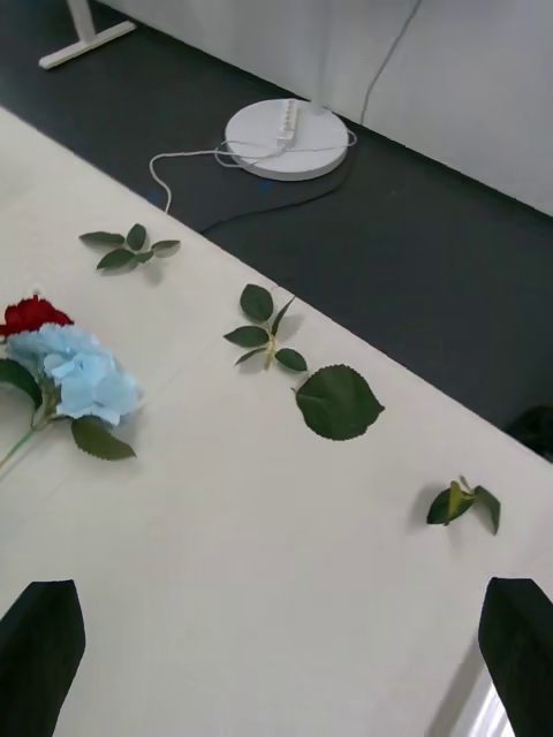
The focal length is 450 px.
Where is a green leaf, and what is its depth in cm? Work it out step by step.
Pixel: (333, 403)
Edges: (310, 376), (365, 431)
Span in the image = sqrt((365 - 310)**2 + (431 - 376)**2) = 78 px
Real span ~ 9.2 cm
Depth = focal length * real span / span in the image = 450 * 9.2 / 78 = 53.1 cm
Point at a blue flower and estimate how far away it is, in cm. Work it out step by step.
Pixel: (85, 377)
Edges: (37, 331), (119, 422)
Span in the image = sqrt((119 - 37)**2 + (422 - 331)**2) = 122 px
Real span ~ 13.9 cm
Depth = focal length * real span / span in the image = 450 * 13.9 / 122 = 51.3 cm
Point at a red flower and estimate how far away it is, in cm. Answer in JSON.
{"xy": [35, 313], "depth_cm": 53.3}
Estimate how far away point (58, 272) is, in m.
0.650
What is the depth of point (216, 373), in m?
0.572
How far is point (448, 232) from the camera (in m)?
1.768
